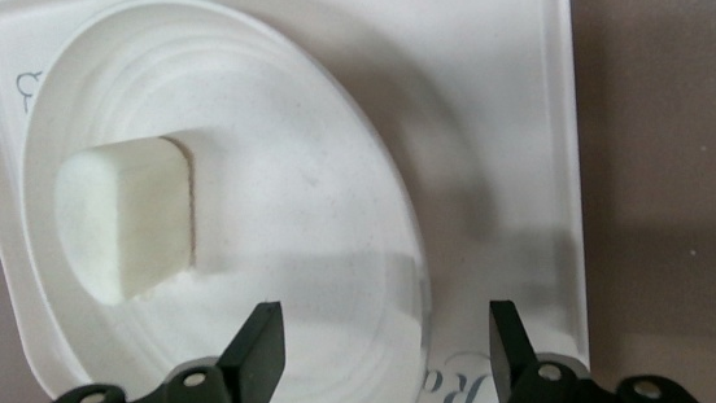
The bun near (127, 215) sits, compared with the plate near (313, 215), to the left in the photo.
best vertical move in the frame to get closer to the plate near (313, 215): up
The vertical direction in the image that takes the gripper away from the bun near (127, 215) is down.
